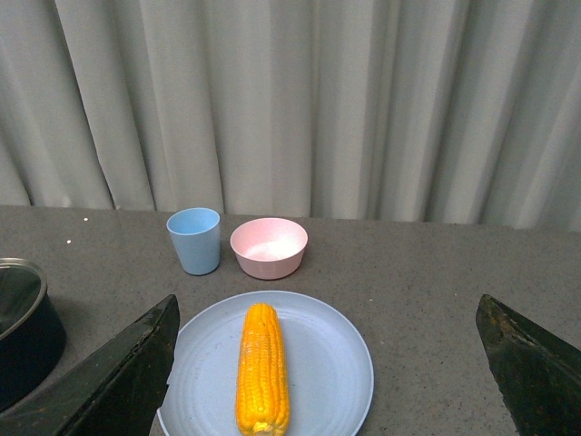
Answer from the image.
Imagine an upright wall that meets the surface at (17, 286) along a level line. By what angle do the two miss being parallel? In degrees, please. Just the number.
17
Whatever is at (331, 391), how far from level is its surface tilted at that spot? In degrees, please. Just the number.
3
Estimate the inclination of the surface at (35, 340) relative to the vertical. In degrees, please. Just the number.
3
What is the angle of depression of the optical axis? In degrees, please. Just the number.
30
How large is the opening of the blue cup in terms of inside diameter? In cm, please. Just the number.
7.3
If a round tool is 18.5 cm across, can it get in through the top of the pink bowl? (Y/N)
N
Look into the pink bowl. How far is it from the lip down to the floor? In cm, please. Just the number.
3.9
